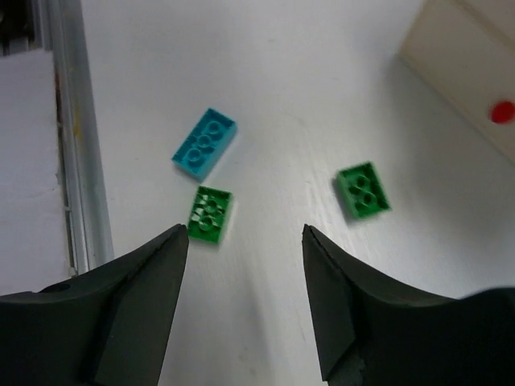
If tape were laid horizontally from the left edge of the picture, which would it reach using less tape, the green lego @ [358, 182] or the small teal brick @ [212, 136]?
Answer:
The small teal brick.
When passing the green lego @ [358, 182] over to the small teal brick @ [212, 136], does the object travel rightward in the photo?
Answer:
No.
